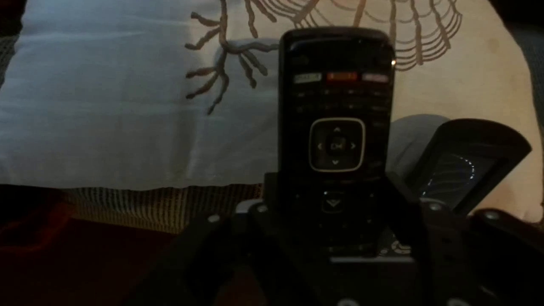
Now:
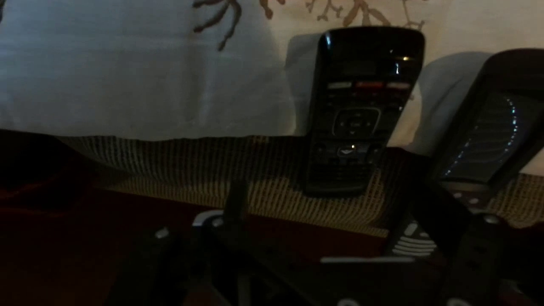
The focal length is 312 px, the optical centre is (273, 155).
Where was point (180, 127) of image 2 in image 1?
[169, 179]
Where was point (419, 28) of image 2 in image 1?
hidden
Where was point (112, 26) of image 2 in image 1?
[111, 93]
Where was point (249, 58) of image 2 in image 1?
[234, 120]
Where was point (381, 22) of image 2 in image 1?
hidden
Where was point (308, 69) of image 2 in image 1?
hidden
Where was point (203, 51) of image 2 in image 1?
[193, 115]
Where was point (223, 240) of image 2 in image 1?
on the gripper
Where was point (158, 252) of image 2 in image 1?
on the gripper
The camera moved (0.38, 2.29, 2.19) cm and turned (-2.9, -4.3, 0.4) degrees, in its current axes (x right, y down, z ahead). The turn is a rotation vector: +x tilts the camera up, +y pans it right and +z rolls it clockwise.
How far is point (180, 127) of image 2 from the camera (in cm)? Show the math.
Same point in image 1: (169, 179)
Lens distortion: small
Without the rotation = (169, 179) rotated by (2.9, 4.3, -0.4) degrees = (195, 163)
Parallax in y = 163 - 127 = 36 px
Pixels from centre = 163 - 155 = 8 px
Depth = (focal length * move down - pixels from centre * move ahead) / parallax = (312 * 2.29 - 8 * 2.19) / 36 = (714.48 - 17.52) / 36 = 696.96 / 36 = 19.4 cm
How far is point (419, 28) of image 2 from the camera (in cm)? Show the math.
Same point in image 1: hidden, so can't triangulate
Estimated depth ~ 18.2 cm
